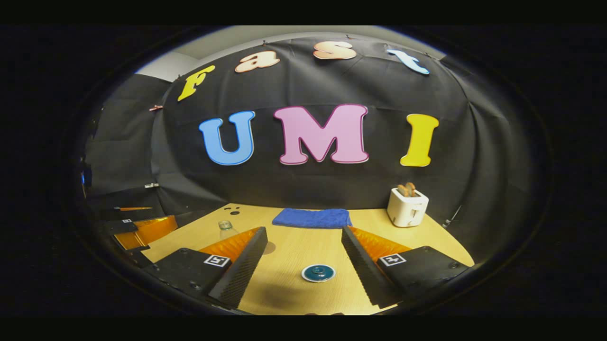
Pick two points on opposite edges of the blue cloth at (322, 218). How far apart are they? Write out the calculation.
Physical size ≈ 36.7 cm
Edges: (274, 218), (350, 219)
Size in the image = √((350 - 274)² + (219 - 218)²) = 76 px
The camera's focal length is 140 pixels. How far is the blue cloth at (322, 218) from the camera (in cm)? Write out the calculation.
Distance from the camera = focal length × physical size / size in the image = 140 × 36.7 / 76 = 67.6 cm
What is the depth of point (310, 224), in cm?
62.5
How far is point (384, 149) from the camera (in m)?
0.527
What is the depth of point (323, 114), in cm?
49.9
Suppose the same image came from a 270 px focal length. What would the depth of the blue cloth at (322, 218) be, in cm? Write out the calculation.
Distance from the camera = focal length × physical size / size in the image = 270 × 36.7 / 76 = 130.4 cm
